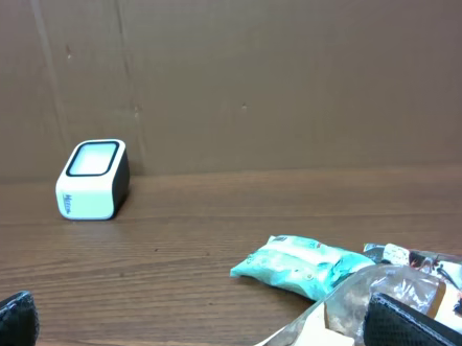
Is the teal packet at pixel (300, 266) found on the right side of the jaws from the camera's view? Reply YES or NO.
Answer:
YES
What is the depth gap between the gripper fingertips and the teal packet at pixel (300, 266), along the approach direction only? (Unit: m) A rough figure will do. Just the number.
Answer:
0.19
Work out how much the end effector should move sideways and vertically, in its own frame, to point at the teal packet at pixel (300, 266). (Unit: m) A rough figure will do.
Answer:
right: 0.09, down: 0.13
